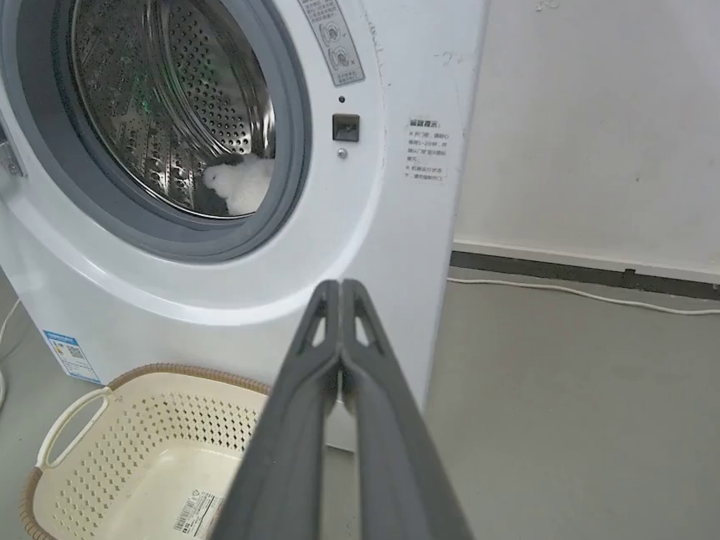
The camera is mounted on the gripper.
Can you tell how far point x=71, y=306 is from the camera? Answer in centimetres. The depth is 55.3 cm.
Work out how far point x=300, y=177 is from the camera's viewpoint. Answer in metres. Approximately 0.377 m.
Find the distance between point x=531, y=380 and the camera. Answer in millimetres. Maybe 733 mm.
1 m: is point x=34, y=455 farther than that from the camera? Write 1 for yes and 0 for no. 0
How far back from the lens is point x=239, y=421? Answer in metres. 0.567 m or so.
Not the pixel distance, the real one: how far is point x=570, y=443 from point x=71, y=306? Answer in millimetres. My estimate is 767 mm.
